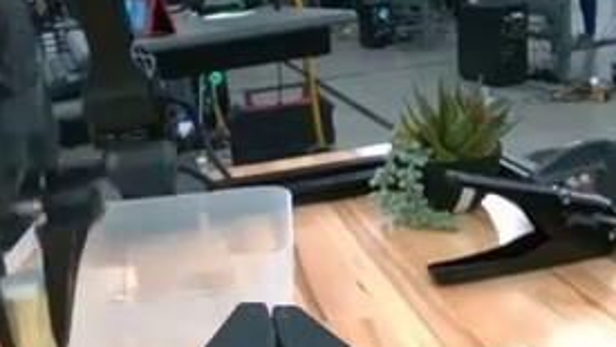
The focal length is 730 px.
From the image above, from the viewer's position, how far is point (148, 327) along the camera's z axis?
0.446 metres

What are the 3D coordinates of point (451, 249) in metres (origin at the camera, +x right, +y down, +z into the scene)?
(0.117, 0.065, 0.626)

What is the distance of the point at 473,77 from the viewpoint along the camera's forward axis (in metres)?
5.103

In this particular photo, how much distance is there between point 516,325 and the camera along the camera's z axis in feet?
1.638

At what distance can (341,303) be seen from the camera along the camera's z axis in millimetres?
547

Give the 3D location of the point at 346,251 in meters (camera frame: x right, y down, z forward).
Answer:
(0.031, 0.069, 0.637)

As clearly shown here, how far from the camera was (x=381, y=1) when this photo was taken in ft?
16.703

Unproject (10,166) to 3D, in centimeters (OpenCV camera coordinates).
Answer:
(-13.9, -0.3, 32.2)

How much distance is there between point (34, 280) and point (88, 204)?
1.93 inches

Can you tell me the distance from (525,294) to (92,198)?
0.329 meters

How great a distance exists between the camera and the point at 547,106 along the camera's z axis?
4.661 meters

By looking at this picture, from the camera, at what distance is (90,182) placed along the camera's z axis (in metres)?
0.361

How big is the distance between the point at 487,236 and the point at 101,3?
1.276 ft

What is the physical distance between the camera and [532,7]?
16.299ft

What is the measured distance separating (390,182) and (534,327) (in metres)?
0.239

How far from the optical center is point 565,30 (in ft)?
16.142
